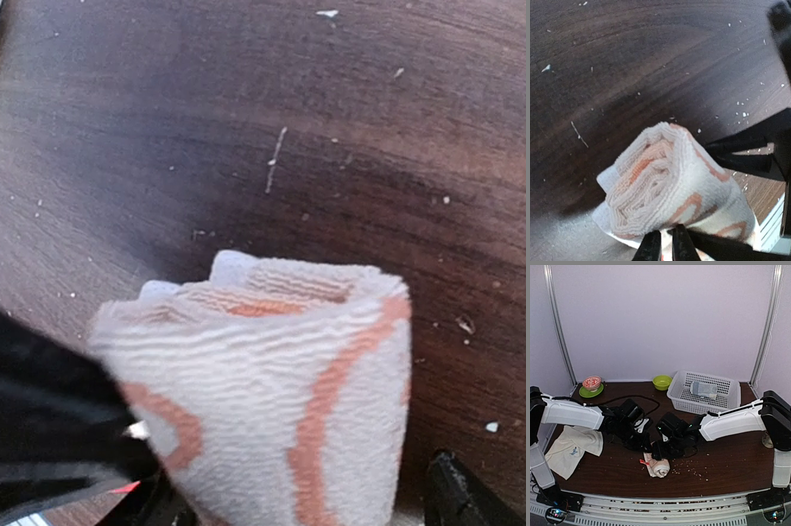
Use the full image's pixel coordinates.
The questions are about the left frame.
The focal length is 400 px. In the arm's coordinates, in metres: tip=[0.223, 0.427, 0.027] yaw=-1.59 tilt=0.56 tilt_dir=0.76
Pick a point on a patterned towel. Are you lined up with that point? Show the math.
Patterned towel: pixel (272, 392)
Going straight down, the gripper lands at: (327, 450)
Gap right in the picture ~ 0.010 m (measured parallel to the ground, though from here the point appears left of the landing spot)
Gap up in the picture ~ 0.037 m
Picture right, in the arm's axes = (cos(yaw), sin(yaw)) = (cos(-1.59), sin(-1.59)) = (-0.019, -1.000)
Picture up, in the arm's axes = (-sin(yaw), cos(yaw)) = (1.000, -0.019)
Move = gap right * picture right + gap up * picture up = 0.010 * (-0.019, -1.000) + 0.037 * (1.000, -0.019) = (0.037, -0.011) m
Target = tip + move = (0.223, 0.427) + (0.037, -0.011) = (0.260, 0.416) m
Length of the move = sqrt(0.037**2 + (-0.011)**2) = 0.039 m
Lined up (within 0.02 m)? 0.039 >= 0.02, so no
